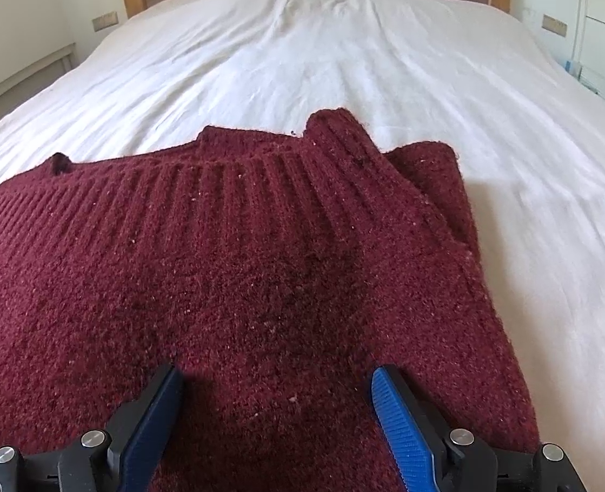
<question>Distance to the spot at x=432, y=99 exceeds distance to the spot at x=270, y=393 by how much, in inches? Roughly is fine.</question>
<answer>10</answer>
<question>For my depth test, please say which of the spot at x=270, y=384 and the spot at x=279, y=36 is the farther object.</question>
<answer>spot at x=279, y=36</answer>
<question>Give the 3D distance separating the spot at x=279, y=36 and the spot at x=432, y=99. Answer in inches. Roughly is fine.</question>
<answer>18</answer>
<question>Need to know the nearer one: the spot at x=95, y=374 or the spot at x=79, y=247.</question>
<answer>spot at x=95, y=374</answer>
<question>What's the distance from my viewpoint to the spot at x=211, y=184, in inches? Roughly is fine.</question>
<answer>7</answer>
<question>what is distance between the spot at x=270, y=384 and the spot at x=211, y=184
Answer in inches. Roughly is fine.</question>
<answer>4</answer>
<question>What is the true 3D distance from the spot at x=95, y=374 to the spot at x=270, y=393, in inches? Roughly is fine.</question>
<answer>3</answer>
